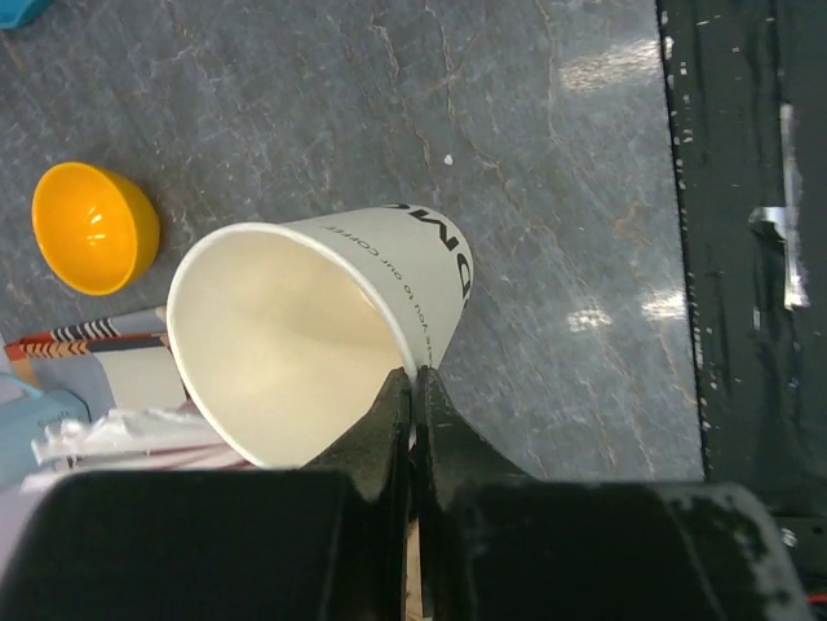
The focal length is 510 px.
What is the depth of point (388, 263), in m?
0.151
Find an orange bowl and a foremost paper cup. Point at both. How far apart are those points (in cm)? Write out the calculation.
Orange bowl: at (96, 225), depth ≈ 45.6 cm
Foremost paper cup: at (291, 317), depth ≈ 19.8 cm
Gap across the image ≈ 25.8 cm
Depth gap = 45.6 - 19.8 = 25.8 cm
Total distance = √(gap across the image² + depth gap²) = √(25.8² + 25.8²) = 36.5 cm
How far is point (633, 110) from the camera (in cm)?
33.5
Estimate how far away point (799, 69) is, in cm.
30.2
